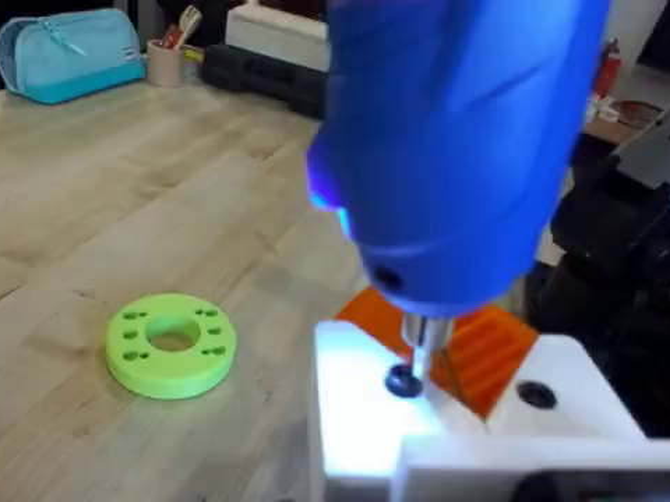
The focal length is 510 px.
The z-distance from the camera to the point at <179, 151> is 596 mm.
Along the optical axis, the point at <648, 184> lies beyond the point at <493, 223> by 309 mm.
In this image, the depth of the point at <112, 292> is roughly 383 mm.
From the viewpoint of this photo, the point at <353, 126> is 75 mm away.
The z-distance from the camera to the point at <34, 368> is 312 mm.
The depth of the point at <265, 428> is 323 mm.
